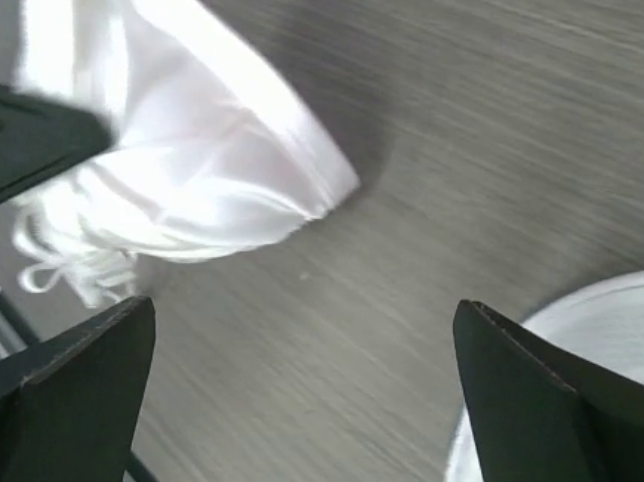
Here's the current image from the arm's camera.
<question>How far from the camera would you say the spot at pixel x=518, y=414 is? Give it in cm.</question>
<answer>The camera is 10.6 cm from the spot at pixel x=518, y=414.</answer>
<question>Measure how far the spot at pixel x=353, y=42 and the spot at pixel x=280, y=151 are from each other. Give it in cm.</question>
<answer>That's roughly 10.3 cm.</answer>
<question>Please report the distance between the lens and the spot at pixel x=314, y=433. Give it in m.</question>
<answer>Around 0.302 m.</answer>
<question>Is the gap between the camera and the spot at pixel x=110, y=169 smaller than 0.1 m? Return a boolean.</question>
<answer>False</answer>
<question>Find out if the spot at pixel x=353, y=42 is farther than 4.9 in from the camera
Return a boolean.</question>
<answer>True</answer>
